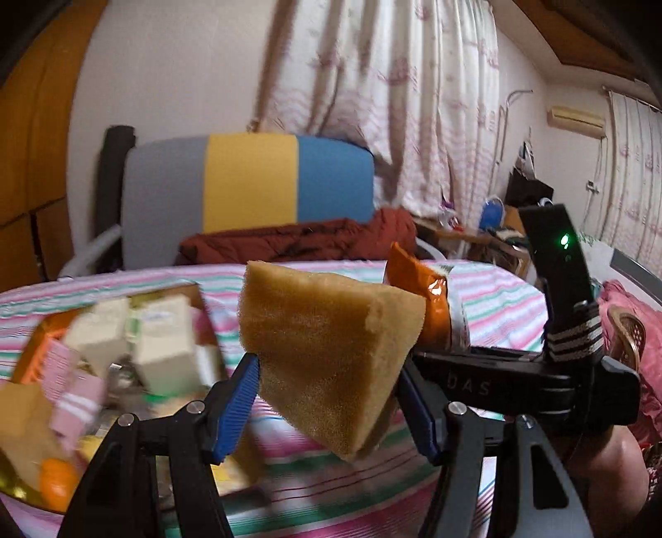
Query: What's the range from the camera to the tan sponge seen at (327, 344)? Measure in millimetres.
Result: around 93 mm
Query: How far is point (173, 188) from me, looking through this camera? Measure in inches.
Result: around 32.1 in
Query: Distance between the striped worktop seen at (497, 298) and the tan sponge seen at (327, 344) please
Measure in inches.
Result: around 23.9 in
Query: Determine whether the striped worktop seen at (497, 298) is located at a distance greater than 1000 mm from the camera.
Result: no
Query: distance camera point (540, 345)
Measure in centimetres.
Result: around 35.1 cm
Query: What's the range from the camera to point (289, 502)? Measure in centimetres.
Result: around 13.8 cm
